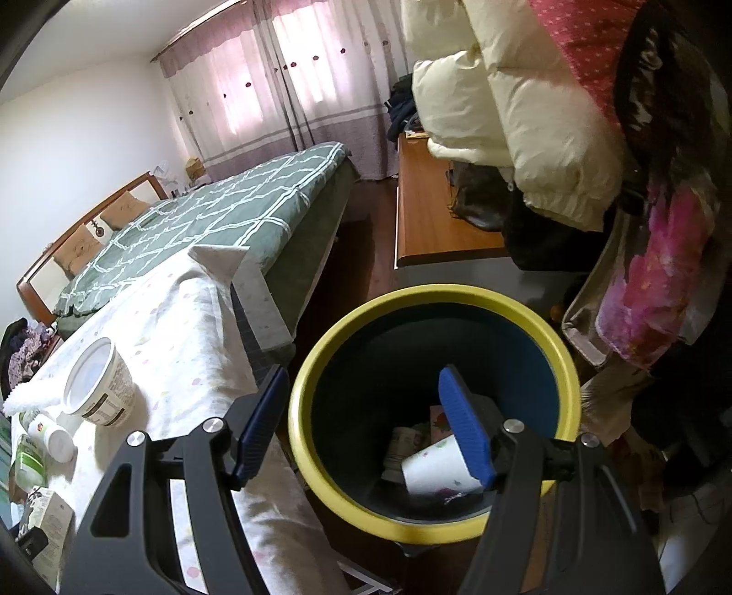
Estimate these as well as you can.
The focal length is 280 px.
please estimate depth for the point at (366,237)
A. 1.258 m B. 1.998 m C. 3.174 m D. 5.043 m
B
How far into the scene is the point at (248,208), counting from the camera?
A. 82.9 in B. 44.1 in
B
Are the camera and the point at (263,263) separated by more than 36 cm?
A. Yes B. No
A
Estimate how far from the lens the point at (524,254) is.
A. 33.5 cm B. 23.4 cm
A
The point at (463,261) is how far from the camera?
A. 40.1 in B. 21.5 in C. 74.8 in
B
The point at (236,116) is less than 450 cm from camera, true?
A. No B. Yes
B
